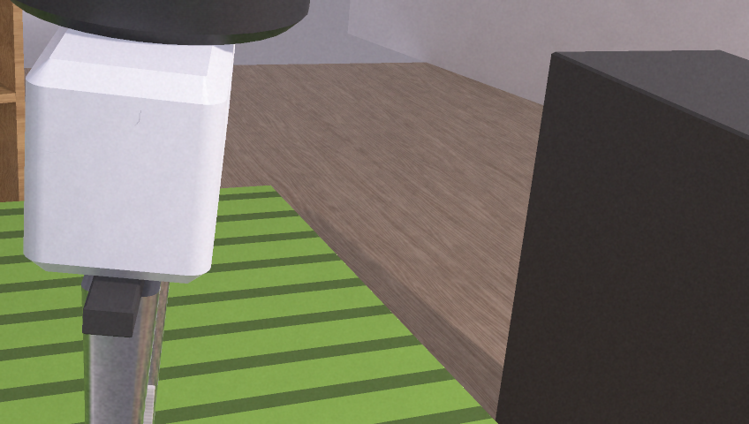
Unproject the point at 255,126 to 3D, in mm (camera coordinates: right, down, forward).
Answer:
(-425, -305, 3811)

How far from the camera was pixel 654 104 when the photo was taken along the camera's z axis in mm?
1370

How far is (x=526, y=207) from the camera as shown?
328.8 centimetres

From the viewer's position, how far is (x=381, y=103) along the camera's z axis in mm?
4254

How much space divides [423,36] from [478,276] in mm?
2442

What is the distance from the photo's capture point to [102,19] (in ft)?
0.640

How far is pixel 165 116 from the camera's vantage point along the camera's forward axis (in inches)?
7.31

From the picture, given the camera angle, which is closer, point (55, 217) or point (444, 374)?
point (55, 217)

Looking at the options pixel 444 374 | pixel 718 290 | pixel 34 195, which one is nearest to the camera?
pixel 34 195

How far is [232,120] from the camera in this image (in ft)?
12.652

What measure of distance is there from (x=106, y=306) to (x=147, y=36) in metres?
0.050

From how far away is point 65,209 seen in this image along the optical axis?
7.54 inches

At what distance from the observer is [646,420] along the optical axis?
1.430 meters

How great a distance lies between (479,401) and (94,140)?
205.2 cm

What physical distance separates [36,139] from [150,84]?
0.022 metres

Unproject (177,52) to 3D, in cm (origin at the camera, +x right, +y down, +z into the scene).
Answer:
(-3.7, -3.0, 19.7)

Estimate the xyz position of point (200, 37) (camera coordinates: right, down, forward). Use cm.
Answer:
(-3.3, -3.3, 20.0)

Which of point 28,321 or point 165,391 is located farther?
point 28,321

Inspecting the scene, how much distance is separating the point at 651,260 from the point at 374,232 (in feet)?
5.324

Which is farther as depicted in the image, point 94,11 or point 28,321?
point 28,321

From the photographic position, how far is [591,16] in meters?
4.192

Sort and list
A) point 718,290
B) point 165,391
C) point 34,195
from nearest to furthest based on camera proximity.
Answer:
point 34,195
point 165,391
point 718,290
